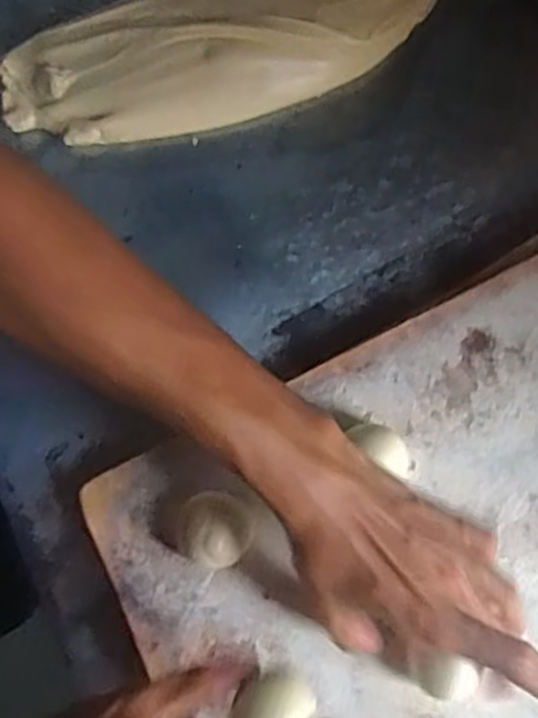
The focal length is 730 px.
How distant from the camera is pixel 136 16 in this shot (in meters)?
0.508

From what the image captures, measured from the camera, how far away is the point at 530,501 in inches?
18.04

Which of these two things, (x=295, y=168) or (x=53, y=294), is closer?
(x=53, y=294)

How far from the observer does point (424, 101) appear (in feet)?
1.770

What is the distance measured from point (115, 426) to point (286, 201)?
19.3 centimetres

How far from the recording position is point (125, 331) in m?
0.336

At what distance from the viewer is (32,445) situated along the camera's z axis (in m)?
0.490

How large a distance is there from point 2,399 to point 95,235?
19.9 centimetres

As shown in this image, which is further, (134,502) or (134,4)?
(134,4)

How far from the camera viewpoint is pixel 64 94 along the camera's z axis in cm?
50.4

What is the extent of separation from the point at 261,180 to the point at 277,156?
0.024 m

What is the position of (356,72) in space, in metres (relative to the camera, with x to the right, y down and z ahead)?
(0.065, -0.217, 0.521)

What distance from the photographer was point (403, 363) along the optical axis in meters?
0.474

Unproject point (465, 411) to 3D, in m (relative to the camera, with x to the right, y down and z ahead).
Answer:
(0.124, 0.030, 0.468)

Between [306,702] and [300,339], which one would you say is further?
[300,339]

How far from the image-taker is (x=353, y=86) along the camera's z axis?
531 millimetres

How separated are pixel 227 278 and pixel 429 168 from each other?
6.69 inches

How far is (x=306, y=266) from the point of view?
19.70 inches

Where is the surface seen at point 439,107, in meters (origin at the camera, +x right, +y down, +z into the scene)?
(0.132, -0.196, 0.539)

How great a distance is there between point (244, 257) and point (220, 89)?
125mm

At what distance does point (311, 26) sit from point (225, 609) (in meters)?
0.382

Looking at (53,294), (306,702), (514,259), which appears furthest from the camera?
(514,259)

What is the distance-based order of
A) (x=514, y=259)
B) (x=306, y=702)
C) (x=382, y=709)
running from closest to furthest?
(x=306, y=702), (x=382, y=709), (x=514, y=259)
